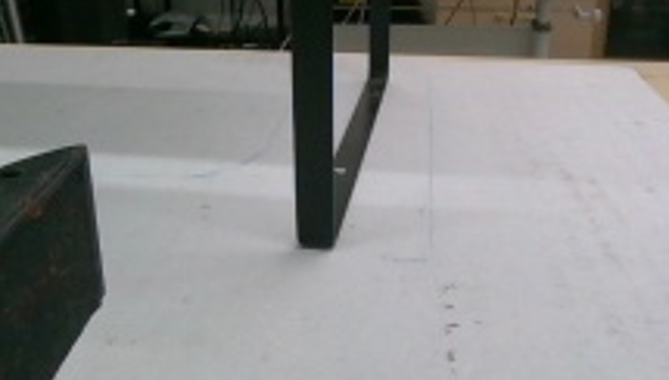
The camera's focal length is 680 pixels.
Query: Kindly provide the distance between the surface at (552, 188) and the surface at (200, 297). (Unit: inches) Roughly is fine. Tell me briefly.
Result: Close to 6 inches.
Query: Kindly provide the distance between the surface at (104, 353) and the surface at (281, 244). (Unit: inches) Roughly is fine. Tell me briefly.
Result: Close to 3 inches.
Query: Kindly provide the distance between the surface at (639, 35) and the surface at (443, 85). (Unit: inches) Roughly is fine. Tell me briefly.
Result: Close to 91 inches.
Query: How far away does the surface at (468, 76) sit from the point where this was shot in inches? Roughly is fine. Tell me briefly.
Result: Somewhere near 16 inches.
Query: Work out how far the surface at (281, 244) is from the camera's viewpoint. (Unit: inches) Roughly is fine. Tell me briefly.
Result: Roughly 9 inches from the viewpoint.
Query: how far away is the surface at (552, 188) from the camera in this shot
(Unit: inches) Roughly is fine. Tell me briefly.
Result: It's roughly 10 inches from the lens.
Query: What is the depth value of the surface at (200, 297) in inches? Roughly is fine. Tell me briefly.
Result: 8 inches, roughly.
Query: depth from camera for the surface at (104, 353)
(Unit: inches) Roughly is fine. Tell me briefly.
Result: Somewhere near 7 inches.
